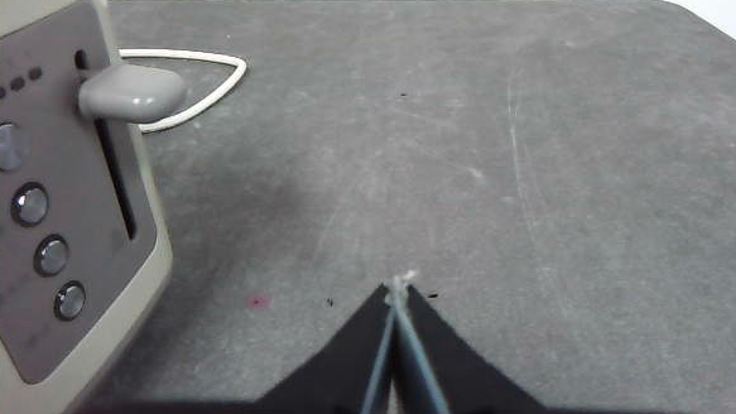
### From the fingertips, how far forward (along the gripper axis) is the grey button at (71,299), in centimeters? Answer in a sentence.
In the pointing direction, the distance still to close between the jaws and the grey button at (71,299) is 5.6 cm.

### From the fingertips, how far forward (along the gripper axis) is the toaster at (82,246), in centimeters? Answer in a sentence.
In the pointing direction, the distance still to close between the jaws and the toaster at (82,246) is 6.5 cm.

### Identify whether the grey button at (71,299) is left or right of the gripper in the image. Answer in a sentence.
The grey button at (71,299) lies to the gripper's left.

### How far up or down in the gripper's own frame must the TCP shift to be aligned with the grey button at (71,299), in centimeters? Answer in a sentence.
The gripper's vertical error to the grey button at (71,299), expressed in its own frame, is 3.7 cm down.

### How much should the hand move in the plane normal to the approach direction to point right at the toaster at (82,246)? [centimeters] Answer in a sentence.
To line the gripper up with the toaster at (82,246) in its own frame, it should move 11.4 cm to the left and 2.1 cm down.

